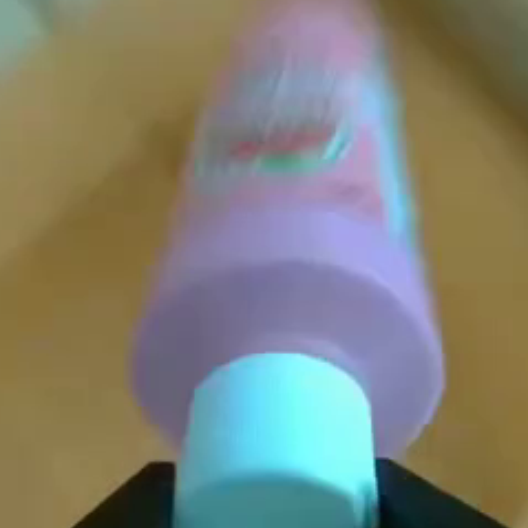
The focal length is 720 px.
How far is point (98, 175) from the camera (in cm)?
22.7
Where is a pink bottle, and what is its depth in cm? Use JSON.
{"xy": [290, 363], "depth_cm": 9.8}
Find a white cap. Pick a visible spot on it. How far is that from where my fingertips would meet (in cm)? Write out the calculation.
Where the fingertips would meet: pixel (277, 484), depth: about 10.9 cm
White cap: pixel (275, 480), depth: about 8.5 cm
Ahead = object depth - fingertip depth = 8.5 - 10.9 = -2.4 cm
Right of the fingertips: about -0.3 cm
Down from the fingertips: about -0.4 cm
Distance = sqrt(ahead^2 + right^2 + down^2) = sqrt((-2.4)^2 + (-0.3)^2 + (-0.4)^2) = 2.5 cm
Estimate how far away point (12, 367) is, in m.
0.222
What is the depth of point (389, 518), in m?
0.087
